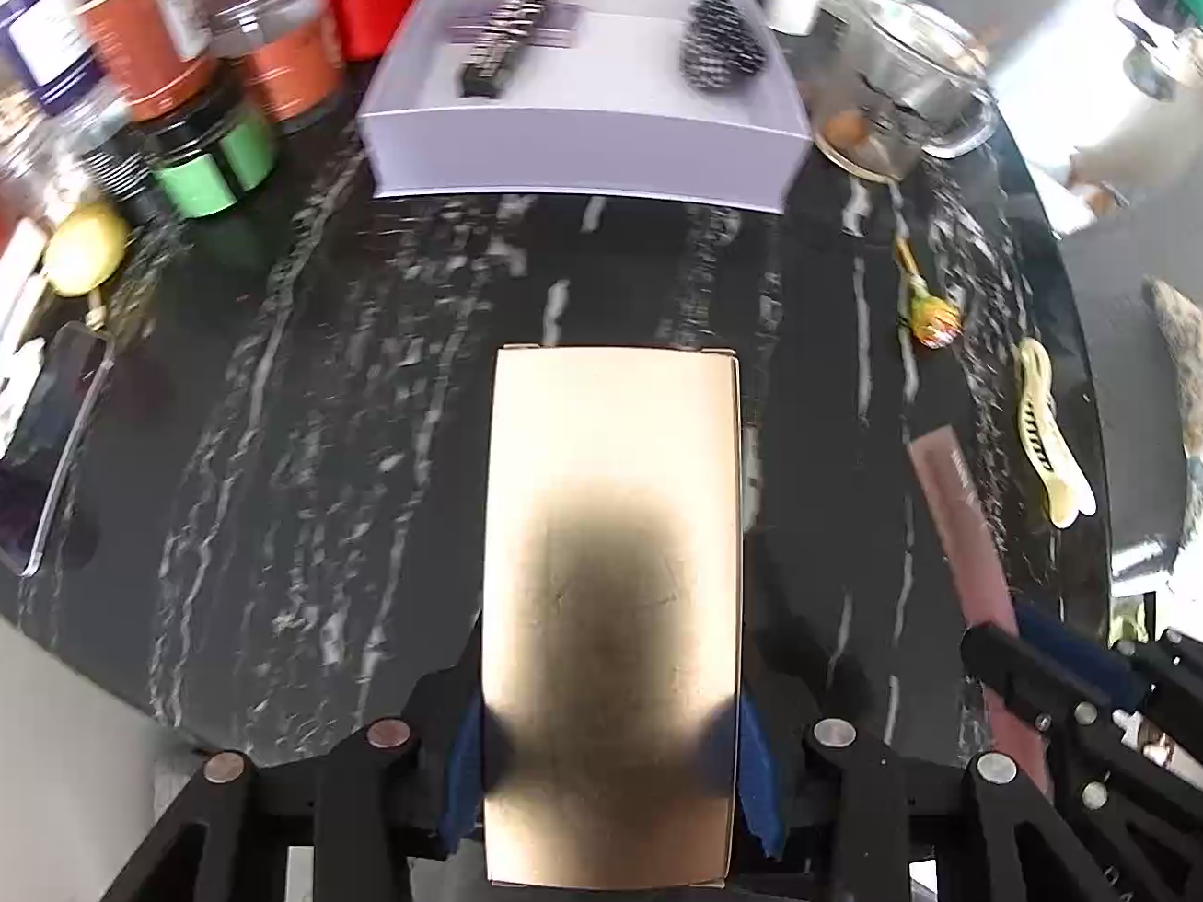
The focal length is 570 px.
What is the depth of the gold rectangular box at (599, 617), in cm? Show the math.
Physical span ≈ 4.4 cm
Opposite edges: (482, 616), (740, 620)
Span in the image = √((740 − 482)² + (620 − 616)²) = 258 px
Distance = focal length × physical span / span in the image = 570 × 4.4 / 258 = 9.7 cm
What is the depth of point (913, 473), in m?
0.25
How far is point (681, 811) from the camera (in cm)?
8.7
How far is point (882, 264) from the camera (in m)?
0.29
